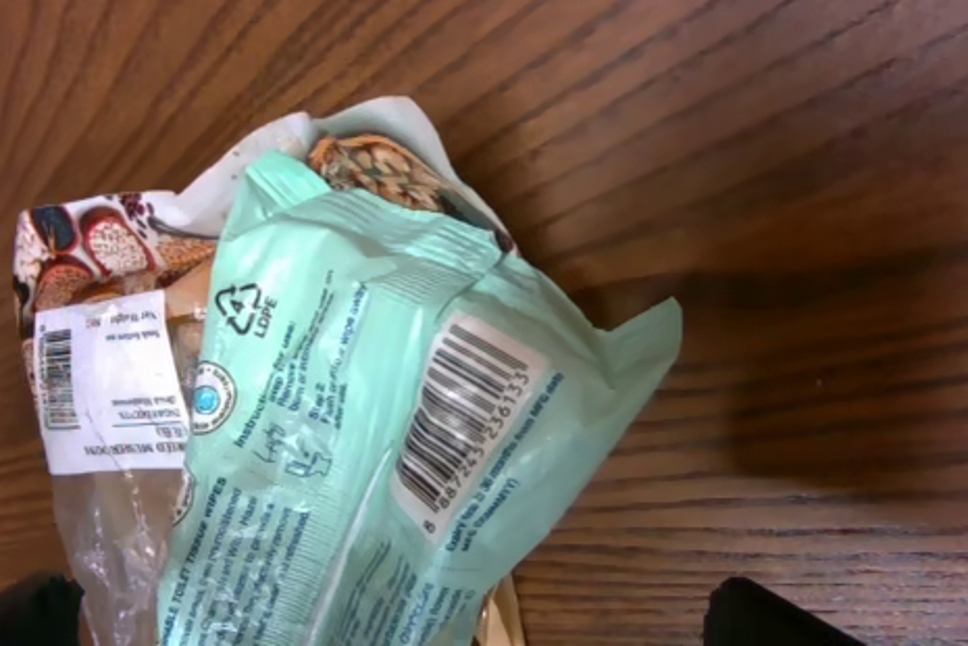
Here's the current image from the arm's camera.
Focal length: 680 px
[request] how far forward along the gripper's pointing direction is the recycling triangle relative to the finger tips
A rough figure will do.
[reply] approximately 0.04 meters
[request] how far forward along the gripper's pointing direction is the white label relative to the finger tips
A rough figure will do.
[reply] approximately 0.06 meters
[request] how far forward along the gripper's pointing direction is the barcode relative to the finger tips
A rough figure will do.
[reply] approximately 0.01 meters
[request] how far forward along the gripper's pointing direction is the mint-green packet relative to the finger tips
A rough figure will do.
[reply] approximately 0.02 meters
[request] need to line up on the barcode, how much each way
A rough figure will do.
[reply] right 0.01 meters and up 0.03 meters
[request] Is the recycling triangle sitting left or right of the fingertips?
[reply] left
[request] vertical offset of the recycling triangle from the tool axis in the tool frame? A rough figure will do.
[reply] up 0.03 meters
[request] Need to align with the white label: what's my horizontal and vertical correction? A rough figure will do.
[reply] left 0.07 meters and up 0.00 meters
